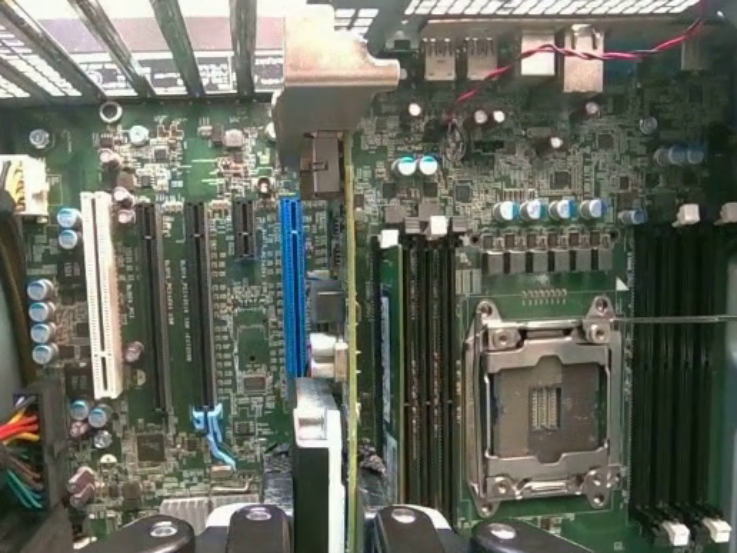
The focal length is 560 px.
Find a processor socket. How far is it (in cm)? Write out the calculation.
Position in the image: (546, 405)
Endpoints: (540, 320), (546, 497)
Apparent size = √((546 - 540)² + (497 - 320)²) = 177 px
True size ≈ 8.4 cm
Depth = focal length · true size / apparent size = 560 · 8.4 / 177 = 26.6 cm
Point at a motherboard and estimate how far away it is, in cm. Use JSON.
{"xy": [237, 363], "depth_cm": 25.2}
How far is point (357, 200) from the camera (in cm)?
24.8
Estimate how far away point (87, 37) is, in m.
0.169
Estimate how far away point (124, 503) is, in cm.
25.1
